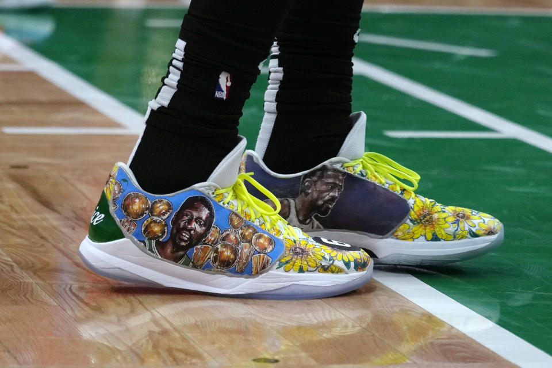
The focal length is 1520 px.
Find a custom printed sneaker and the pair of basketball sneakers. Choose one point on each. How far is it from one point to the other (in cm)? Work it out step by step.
Custom printed sneaker: at (214, 240), depth: about 163.0 cm
Pair of basketball sneakers: at (275, 227), depth: about 167.0 cm
Gap across the image: about 6.6 cm
Depth gap = 167.0 - 163.0 = 4.0 cm
Distance = sqrt(gap across the image^2 + depth gap^2) = sqrt(6.6^2 + 4.0^2) = 7.7 cm
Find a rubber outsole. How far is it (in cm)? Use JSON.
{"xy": [210, 282], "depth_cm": 164.5}
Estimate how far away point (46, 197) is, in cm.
206.4
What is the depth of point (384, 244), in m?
1.781
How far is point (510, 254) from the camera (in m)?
1.870
